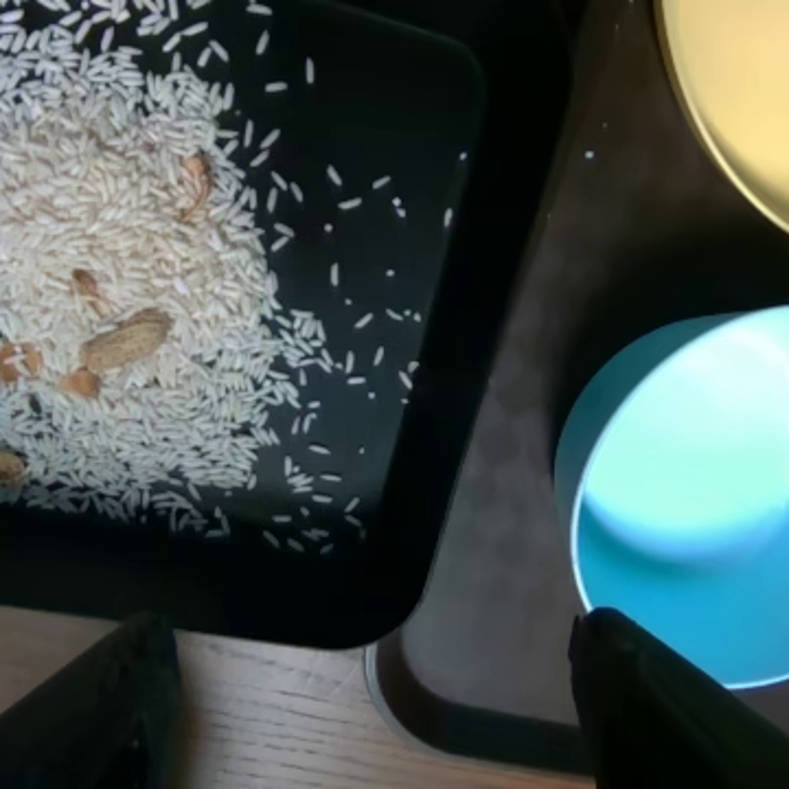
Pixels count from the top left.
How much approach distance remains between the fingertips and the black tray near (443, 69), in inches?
~6.0 inches
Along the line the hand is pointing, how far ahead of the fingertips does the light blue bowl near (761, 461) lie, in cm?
~14.2 centimetres
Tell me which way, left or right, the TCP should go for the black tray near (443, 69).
right
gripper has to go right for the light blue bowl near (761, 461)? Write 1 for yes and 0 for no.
1
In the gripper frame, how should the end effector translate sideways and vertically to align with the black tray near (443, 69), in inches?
right by 0.9 inches and up by 2.6 inches
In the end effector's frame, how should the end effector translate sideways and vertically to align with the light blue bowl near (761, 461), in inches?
right by 5.4 inches and down by 2.3 inches
